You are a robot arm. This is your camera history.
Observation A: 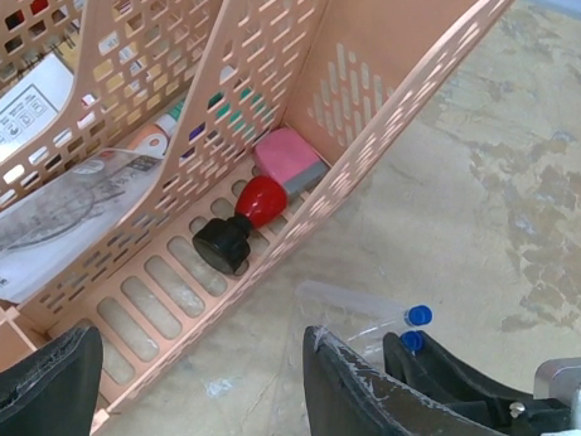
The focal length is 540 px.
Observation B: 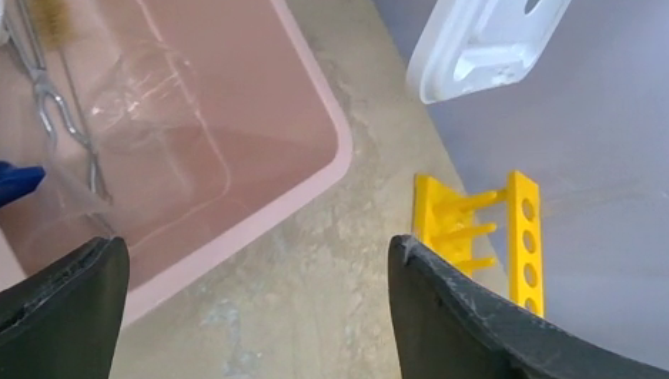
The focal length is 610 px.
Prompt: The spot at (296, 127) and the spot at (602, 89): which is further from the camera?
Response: The spot at (602, 89).

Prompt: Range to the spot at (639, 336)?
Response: 0.673 m.

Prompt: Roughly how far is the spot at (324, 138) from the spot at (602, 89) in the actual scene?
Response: 0.352 m.

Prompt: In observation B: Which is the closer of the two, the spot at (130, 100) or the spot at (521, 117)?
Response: The spot at (130, 100).

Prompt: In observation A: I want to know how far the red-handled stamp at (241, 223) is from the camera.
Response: 0.407 m.

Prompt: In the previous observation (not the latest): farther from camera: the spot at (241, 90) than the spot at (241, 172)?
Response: No.

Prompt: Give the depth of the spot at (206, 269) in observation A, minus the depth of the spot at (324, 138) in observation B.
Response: 0.055 m.

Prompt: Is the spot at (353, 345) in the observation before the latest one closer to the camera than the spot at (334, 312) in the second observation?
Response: Yes.

